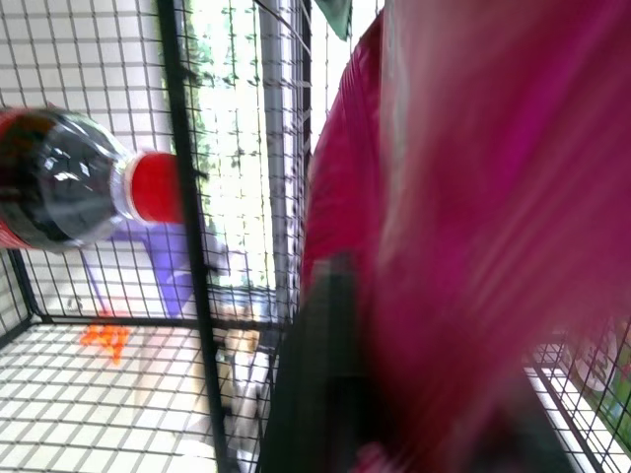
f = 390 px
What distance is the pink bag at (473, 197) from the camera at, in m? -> The z-distance from the camera to the pink bag at (473, 197) is 0.065 m.
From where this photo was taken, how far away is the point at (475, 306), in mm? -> The point at (475, 306) has a depth from the camera of 62 mm.
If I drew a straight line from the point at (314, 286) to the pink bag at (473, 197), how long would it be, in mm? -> The straight-line distance between the point at (314, 286) and the pink bag at (473, 197) is 35 mm.
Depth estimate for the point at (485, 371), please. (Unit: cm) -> The point at (485, 371) appears at a camera distance of 6.0 cm.
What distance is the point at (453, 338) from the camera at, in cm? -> Relative to the camera, the point at (453, 338) sits at a depth of 6.3 cm.
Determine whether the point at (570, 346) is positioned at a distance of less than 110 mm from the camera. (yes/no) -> Yes.
